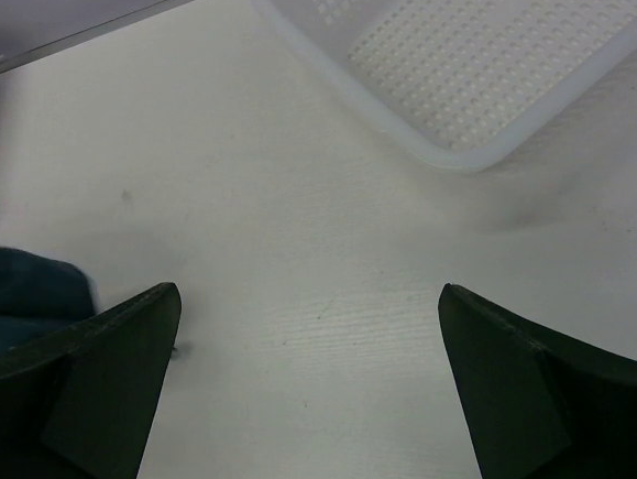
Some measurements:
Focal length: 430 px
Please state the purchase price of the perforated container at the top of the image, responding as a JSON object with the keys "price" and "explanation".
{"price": null, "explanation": "The purchase price cannot be determined from the photo."}

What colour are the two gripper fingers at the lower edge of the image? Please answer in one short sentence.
The gripper fingers are black.

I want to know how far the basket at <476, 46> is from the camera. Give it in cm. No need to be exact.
Approx. 37 cm.

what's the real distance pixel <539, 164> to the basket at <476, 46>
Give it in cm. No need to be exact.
Approx. 12 cm.

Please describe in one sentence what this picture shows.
The picture shows two black gripper fingers above a pale, largely empty surface, with part of a perforated whitish plastic basket at the upper right and a dark teal object at the left edge.

